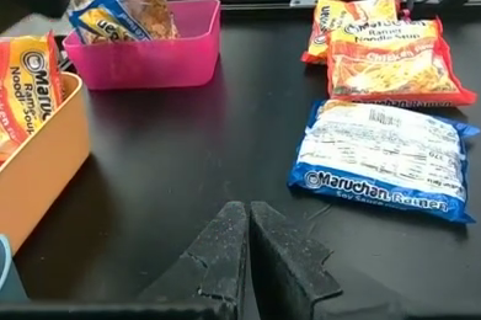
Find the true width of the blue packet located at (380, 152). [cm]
13.0 cm

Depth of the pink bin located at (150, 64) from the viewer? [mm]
479 mm

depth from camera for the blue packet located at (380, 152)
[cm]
32.5 cm

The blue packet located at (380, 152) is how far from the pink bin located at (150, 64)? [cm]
28.1 cm

